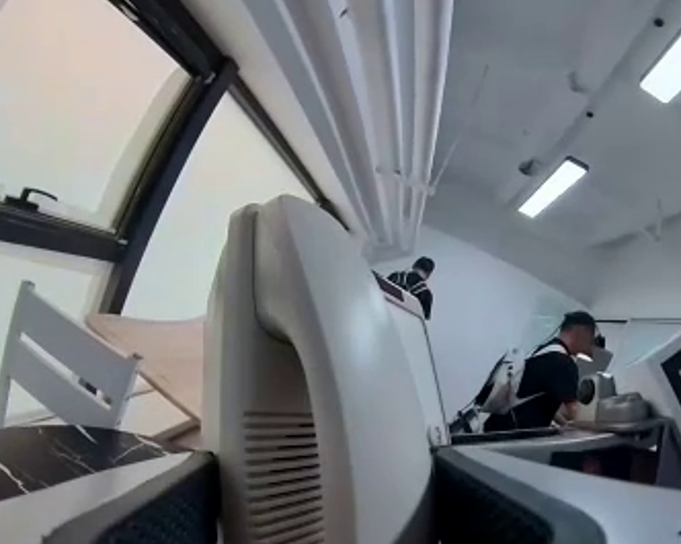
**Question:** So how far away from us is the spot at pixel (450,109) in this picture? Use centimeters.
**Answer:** Approximately 297.2 cm.

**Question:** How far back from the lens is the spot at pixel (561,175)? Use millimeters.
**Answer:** Its depth is about 2305 mm.

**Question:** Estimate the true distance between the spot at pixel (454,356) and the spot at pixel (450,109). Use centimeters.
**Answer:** They're about 299.2 cm apart.

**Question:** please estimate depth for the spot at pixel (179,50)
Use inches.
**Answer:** Around 36.6 in.

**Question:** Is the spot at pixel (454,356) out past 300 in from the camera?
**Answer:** nope

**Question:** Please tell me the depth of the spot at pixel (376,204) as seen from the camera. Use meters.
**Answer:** 3.010 m, roughly.

